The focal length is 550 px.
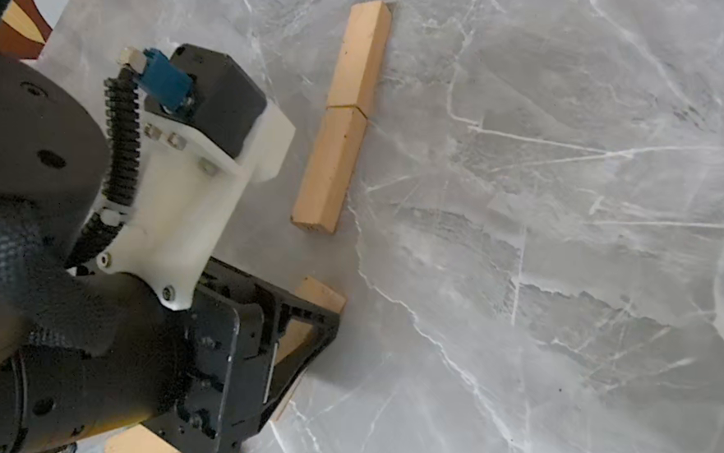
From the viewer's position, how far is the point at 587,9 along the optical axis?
0.318 m

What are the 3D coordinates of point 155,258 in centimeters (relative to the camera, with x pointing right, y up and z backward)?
(-7.8, -1.3, -23.7)

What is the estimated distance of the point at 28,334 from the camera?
174 millimetres

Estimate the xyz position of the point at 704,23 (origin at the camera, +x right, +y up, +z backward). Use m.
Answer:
(0.181, 0.100, -0.275)

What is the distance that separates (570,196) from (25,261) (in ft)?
0.752

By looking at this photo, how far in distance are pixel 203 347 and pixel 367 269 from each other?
4.66 inches

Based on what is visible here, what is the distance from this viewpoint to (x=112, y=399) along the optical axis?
8.41 inches

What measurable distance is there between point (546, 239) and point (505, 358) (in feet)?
0.201

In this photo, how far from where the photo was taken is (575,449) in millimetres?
228

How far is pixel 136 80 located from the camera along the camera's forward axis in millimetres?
223

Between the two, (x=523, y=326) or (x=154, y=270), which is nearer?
(x=154, y=270)

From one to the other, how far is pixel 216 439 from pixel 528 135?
21.2 centimetres

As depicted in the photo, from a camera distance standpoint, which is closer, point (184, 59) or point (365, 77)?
point (184, 59)

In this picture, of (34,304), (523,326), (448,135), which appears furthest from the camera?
(448,135)

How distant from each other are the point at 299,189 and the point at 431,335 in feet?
0.459

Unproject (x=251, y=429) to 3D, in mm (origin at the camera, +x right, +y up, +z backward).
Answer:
(-45, -81, -241)

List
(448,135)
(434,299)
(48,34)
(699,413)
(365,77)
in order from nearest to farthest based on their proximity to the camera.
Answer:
(699,413)
(434,299)
(448,135)
(365,77)
(48,34)

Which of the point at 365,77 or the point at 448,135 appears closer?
the point at 448,135

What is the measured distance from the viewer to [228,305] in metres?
0.223

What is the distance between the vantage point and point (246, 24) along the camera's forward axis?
0.482 metres

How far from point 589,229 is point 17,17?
649mm

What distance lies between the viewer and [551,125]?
30.0 centimetres

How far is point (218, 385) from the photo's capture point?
0.227 m
